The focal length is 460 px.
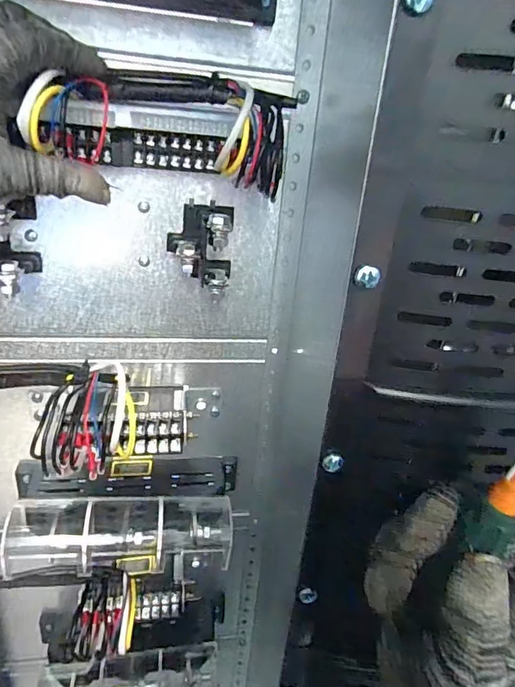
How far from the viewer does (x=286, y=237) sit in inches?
14.49

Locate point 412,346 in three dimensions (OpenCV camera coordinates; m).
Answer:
(0.073, 0.001, 0.215)

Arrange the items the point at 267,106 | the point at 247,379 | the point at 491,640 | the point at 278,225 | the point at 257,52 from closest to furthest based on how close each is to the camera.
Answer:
the point at 491,640, the point at 267,106, the point at 257,52, the point at 278,225, the point at 247,379

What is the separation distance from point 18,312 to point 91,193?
137 mm

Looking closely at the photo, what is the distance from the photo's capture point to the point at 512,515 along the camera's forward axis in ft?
0.600

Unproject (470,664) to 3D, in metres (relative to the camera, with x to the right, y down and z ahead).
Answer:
(0.083, 0.125, 0.178)

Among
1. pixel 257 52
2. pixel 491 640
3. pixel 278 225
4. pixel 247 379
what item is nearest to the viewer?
pixel 491 640

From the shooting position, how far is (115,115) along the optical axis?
1.029ft

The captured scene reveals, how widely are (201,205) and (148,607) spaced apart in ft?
1.260

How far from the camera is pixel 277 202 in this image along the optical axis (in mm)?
357

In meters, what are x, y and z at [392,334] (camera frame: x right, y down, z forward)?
(0.063, -0.004, 0.213)

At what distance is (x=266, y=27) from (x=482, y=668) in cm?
37.0

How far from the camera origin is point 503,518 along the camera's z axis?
18.4 cm

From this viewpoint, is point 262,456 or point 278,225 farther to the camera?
point 262,456

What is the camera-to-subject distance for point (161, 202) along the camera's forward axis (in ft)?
1.120

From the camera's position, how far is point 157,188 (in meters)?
0.337

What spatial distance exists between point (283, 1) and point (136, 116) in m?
0.123

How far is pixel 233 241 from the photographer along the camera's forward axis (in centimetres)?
36.4

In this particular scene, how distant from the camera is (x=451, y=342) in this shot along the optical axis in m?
0.212

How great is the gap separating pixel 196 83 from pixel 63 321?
0.202 m

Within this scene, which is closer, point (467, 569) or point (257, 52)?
point (467, 569)

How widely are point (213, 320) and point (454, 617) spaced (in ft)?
0.880
